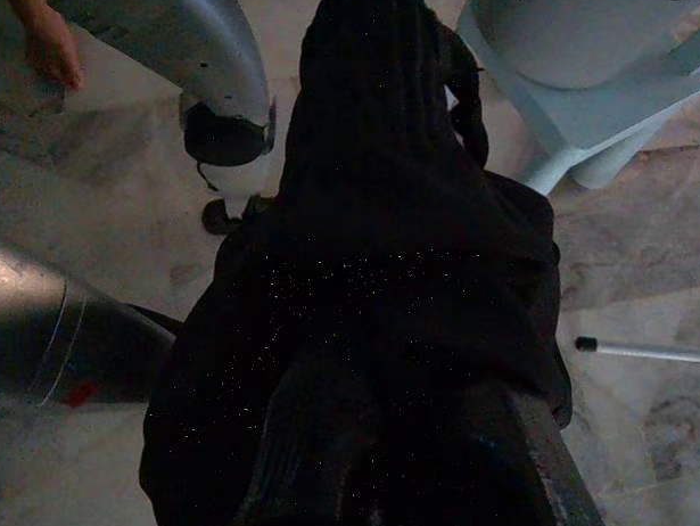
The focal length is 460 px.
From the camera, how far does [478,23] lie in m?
0.597

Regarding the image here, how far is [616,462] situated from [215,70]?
0.834 m

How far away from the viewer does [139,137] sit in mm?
881

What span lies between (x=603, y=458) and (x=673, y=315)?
307 mm

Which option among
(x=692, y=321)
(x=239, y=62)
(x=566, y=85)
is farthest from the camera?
(x=692, y=321)

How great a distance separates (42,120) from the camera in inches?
34.59

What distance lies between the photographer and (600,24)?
0.508m

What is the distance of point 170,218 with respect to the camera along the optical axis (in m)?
0.829

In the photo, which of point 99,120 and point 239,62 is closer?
point 239,62

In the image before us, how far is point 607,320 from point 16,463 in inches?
38.76

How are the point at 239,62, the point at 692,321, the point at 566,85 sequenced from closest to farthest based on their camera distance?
the point at 239,62
the point at 566,85
the point at 692,321

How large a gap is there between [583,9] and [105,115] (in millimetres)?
832

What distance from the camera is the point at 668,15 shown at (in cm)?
50.5

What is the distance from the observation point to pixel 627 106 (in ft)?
2.063

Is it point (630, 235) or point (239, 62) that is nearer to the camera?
point (239, 62)

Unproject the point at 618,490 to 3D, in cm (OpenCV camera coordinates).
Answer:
(43.7, 36.9, 75.0)

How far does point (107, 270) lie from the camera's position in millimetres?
786

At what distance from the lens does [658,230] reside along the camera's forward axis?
91.2cm

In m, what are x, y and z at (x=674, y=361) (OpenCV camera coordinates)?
(0.588, 0.178, 0.830)

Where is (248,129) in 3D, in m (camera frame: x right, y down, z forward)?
(-0.103, -0.135, 0.463)

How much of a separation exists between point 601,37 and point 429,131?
533mm

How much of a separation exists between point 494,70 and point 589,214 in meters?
0.425
